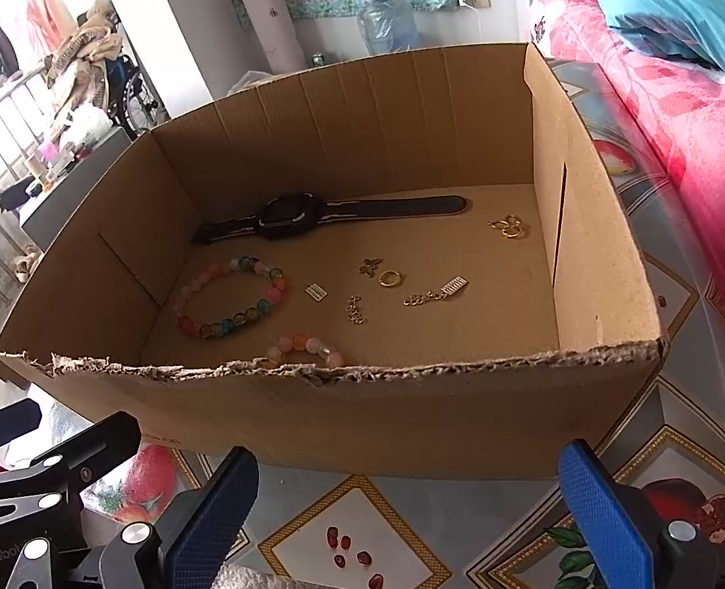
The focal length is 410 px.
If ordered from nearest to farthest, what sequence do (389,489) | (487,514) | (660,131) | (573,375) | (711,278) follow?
(573,375) → (487,514) → (389,489) → (711,278) → (660,131)

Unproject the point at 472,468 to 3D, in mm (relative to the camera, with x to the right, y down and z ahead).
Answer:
(44, 70, 147)

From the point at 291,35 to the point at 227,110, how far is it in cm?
195.9

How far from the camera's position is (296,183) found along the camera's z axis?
32.0 centimetres

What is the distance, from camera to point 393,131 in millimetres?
271

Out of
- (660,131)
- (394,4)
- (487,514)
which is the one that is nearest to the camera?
(487,514)

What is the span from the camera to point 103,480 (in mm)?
221

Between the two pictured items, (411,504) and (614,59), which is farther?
(614,59)

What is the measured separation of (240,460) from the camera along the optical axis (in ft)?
0.33

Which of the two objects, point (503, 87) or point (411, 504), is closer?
point (411, 504)

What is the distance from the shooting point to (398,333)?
22.7cm

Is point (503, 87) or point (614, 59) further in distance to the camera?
point (614, 59)

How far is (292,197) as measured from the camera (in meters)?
0.32

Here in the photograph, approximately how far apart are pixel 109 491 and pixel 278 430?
0.19 metres

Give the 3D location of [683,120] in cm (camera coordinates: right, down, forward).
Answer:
(29.0, -17.7, 26.4)

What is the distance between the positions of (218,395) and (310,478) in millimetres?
97

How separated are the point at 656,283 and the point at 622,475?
12.0 centimetres

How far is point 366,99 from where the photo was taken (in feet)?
0.84

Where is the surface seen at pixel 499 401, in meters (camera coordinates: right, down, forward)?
(0.033, 0.025, 0.090)

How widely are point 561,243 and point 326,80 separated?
0.19 m

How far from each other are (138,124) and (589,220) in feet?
8.06

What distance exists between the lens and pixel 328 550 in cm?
16.1

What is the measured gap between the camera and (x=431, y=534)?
153 millimetres
